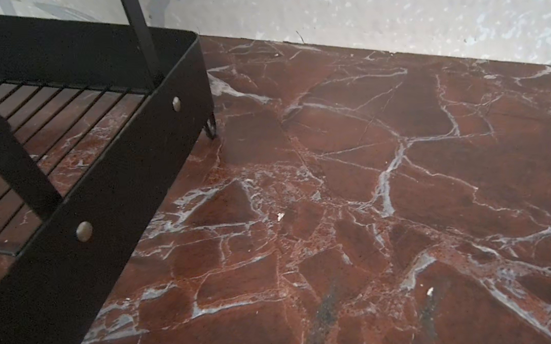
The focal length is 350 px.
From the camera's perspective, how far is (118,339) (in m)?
0.181

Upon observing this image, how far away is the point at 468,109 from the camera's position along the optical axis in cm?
29.6

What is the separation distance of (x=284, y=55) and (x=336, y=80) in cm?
7.3

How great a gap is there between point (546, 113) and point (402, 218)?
189 mm

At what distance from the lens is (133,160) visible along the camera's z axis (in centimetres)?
19.2

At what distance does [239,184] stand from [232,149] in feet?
0.126

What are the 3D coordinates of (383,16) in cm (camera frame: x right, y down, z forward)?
(12.4, -16.3, 40.0)

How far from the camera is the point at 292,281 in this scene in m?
0.192

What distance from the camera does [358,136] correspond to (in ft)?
0.923

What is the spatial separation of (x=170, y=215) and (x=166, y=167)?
3.2 centimetres

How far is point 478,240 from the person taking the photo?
19.7cm

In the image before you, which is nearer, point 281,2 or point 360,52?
point 360,52

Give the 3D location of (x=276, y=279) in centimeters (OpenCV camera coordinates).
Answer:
(0.1, 5.8, 19.4)

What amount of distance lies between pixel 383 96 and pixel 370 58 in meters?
0.068

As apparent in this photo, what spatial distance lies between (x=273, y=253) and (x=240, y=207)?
0.142 ft

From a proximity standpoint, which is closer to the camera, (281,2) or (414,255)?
(414,255)

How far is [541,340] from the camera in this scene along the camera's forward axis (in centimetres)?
15.0

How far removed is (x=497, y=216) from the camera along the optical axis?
0.209m

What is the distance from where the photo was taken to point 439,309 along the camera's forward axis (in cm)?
16.9

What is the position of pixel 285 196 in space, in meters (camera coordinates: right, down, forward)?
(0.008, 0.016, 0.240)

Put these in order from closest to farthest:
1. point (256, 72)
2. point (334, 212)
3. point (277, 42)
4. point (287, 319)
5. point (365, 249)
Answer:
1. point (287, 319)
2. point (365, 249)
3. point (334, 212)
4. point (256, 72)
5. point (277, 42)

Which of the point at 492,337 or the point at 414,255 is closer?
the point at 492,337

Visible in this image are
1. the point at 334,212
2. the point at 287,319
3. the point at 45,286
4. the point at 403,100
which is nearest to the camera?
the point at 45,286
